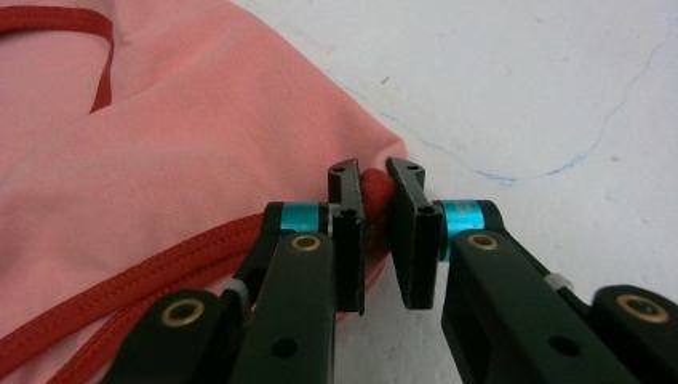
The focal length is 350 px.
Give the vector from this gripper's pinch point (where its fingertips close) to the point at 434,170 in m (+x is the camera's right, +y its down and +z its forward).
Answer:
(0.025, -0.014, 0.011)

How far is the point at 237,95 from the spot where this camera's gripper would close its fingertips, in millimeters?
57

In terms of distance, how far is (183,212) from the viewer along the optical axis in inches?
3.78

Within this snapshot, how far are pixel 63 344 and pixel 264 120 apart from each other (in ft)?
0.262

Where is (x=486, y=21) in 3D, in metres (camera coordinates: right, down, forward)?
(0.065, -0.075, 0.152)

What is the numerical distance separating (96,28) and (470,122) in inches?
6.74

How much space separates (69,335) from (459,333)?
0.309ft

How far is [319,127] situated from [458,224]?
52 millimetres

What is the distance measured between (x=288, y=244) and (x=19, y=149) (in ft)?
0.432

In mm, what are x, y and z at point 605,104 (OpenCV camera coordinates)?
(101, -33, 130)

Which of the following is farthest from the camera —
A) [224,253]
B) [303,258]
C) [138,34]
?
[138,34]

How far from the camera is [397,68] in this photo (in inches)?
5.68

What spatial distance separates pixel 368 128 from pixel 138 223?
0.072 meters

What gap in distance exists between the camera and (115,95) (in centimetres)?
11.9

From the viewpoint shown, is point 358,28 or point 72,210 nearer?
point 72,210

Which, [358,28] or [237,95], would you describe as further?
[358,28]

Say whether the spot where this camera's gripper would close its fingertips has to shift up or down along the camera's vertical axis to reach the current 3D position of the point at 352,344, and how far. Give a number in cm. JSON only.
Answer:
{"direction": "down", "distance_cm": 3.8}

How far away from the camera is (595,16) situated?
149mm

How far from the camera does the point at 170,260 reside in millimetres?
88

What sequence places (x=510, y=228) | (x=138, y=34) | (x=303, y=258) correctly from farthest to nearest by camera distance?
(x=138, y=34) > (x=510, y=228) > (x=303, y=258)

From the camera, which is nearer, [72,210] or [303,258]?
[303,258]

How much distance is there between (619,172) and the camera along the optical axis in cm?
11.9

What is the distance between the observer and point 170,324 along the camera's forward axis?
2.12 inches

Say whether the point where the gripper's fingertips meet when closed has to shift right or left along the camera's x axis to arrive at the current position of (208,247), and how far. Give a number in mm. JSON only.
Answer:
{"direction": "left", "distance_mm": 42}

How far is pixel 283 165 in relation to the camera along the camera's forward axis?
106mm

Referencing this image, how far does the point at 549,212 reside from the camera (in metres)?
0.114

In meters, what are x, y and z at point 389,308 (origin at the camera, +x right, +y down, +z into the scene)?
(0.015, 0.035, 0.105)
